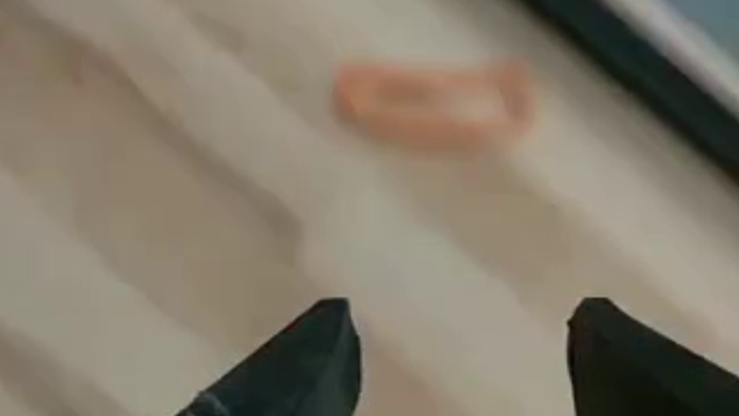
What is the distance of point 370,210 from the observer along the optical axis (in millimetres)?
292

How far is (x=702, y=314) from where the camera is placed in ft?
0.968

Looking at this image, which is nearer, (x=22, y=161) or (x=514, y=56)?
(x=22, y=161)

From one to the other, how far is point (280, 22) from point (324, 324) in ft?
0.745

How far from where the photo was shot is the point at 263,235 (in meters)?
0.288

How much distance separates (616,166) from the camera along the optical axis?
0.302 m

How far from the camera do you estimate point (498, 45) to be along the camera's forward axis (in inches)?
12.06

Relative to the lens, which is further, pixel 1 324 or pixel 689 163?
pixel 689 163

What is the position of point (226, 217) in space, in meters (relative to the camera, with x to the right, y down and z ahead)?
(-0.053, 0.003, 0.288)

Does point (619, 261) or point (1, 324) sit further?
point (619, 261)

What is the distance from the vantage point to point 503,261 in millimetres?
293

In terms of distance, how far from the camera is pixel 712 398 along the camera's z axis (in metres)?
0.073

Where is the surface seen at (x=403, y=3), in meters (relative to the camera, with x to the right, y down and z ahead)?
(0.014, -0.083, 0.306)

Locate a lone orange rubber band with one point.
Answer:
(435, 98)

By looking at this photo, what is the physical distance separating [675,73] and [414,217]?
11.8 centimetres

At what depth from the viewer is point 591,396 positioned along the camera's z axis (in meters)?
0.095

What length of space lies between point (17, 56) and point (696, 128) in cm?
26.5

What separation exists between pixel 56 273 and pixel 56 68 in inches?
3.07
